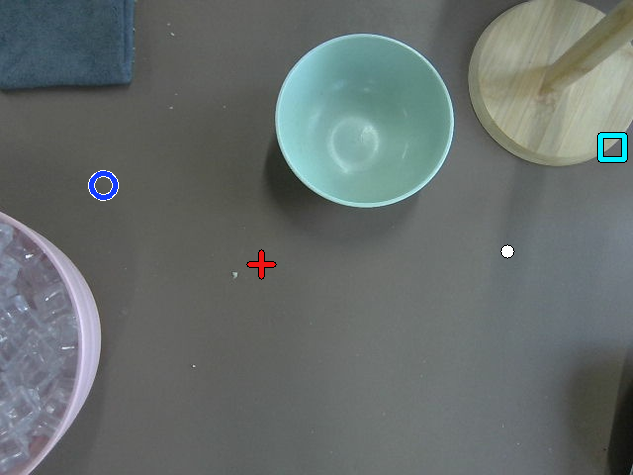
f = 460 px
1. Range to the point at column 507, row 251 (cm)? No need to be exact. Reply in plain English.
That's 39 cm.
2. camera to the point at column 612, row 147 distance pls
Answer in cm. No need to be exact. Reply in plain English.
40 cm from the camera.
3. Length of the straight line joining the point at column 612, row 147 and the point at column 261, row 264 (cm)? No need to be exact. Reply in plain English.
Around 33 cm.
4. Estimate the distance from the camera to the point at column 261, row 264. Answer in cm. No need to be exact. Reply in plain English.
It's roughly 39 cm from the lens.
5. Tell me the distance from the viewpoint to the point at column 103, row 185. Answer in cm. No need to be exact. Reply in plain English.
I'd say 39 cm.
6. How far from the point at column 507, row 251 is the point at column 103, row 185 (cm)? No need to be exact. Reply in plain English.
About 35 cm, straight-line.
